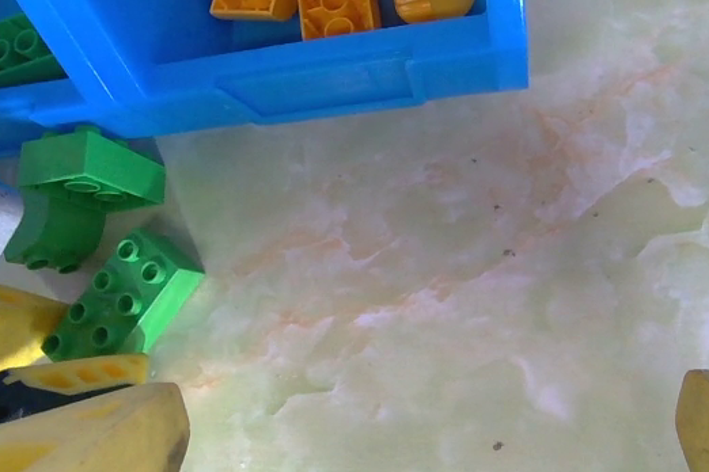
Prompt: Does the tray at 336,87 appear on the left or right relative to the tool tip?
Response: Left.

Prompt: If we only count the gripper's forward direction, how far is the tray at 336,87 from the fingertips?
Response: Approximately 0.129 meters.

Prompt: wrist cam: the tray at 336,87 above or below the jaws' center line, how far
Response: Up 0.026 meters.

